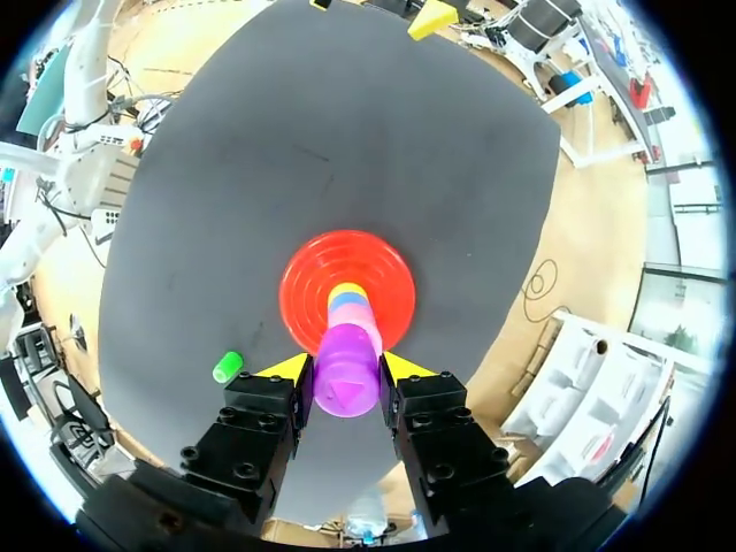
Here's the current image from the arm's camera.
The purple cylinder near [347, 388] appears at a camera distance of 4 in.
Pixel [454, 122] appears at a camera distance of 12 in.
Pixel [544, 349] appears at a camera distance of 40 in.
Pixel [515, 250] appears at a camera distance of 13 in.
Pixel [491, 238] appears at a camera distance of 12 in.
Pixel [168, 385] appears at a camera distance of 13 in.
